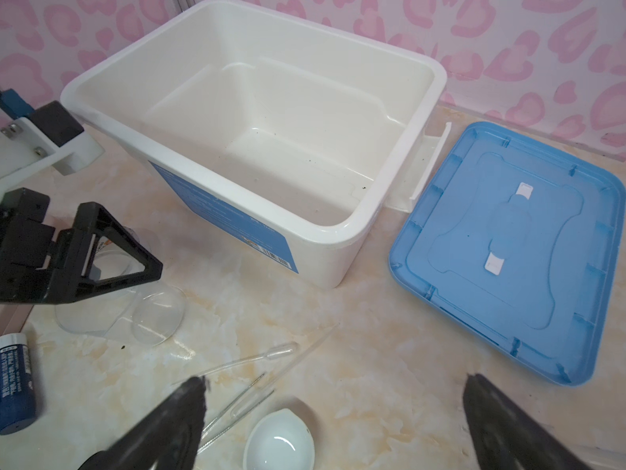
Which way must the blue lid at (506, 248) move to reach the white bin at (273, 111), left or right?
Left.

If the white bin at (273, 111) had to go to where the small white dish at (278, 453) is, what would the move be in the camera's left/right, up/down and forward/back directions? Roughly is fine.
Right 4 cm; down 38 cm; back 17 cm.

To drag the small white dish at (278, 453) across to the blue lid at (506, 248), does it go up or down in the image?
Up.

